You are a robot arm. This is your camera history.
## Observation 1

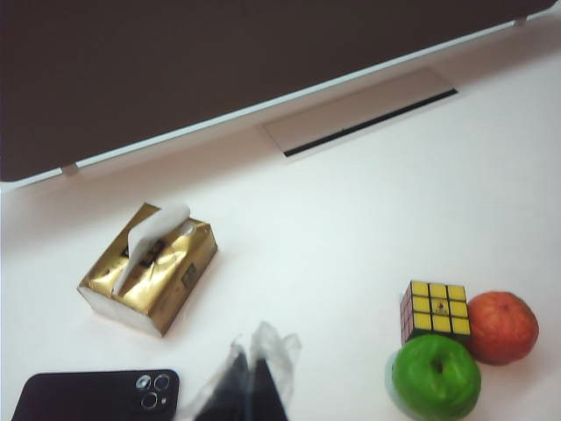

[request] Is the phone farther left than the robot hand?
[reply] yes
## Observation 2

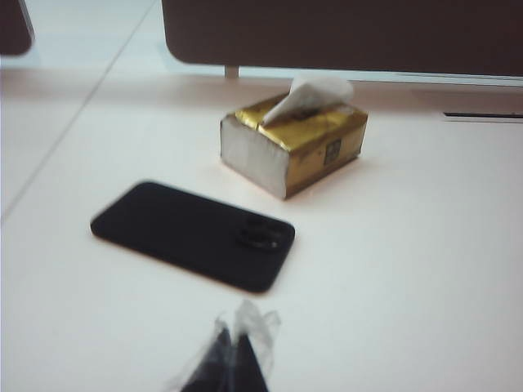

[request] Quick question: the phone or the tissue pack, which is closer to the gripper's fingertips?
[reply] the phone
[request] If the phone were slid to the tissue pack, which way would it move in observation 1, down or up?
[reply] up
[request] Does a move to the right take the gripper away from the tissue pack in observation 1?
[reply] yes
